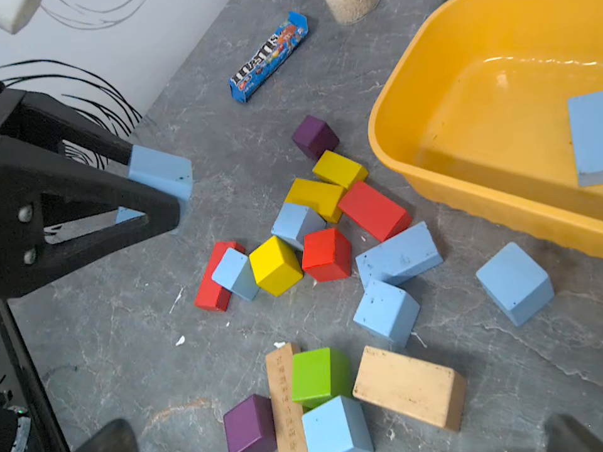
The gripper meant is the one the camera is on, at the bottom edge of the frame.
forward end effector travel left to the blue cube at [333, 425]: 10.9 centimeters
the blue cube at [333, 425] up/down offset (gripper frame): 14.3 centimeters down
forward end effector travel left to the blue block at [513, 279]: 13.9 centimeters
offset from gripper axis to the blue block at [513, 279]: 10.0 centimeters right, 6.2 centimeters down
